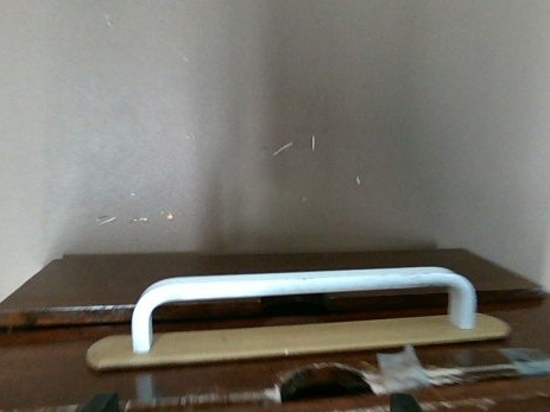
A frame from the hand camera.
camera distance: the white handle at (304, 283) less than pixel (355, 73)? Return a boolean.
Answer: true
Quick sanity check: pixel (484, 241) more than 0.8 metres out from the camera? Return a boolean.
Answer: false
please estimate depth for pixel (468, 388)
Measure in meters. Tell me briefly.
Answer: It's roughly 0.183 metres from the lens.
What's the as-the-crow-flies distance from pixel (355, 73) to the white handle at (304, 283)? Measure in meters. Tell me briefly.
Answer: Estimated: 0.203 metres.
